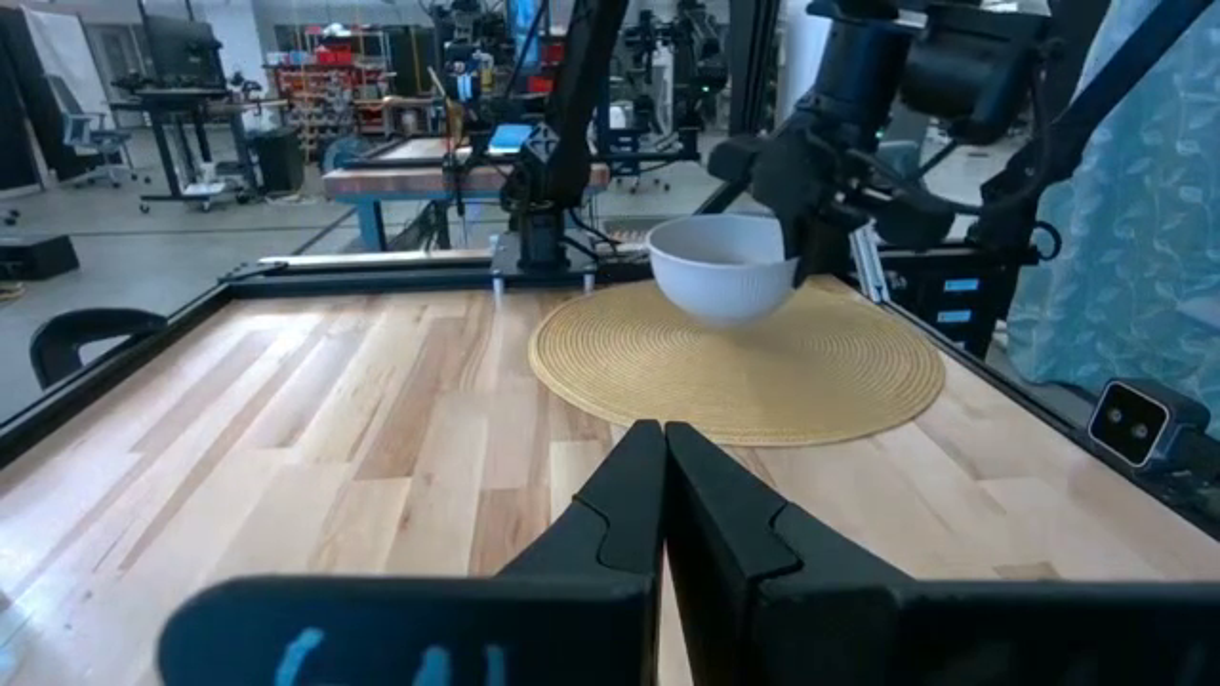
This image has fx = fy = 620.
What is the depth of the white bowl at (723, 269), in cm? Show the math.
Physical size ≈ 12.0 cm
Edges: (652, 267), (795, 267)
Apparent size = 795 − 652 = 143 px
Depth = focal length × physical size / apparent size = 620 × 12.0 / 143 = 52.0 cm
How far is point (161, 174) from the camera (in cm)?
460.1
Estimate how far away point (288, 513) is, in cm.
37.5
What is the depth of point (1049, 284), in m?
1.73
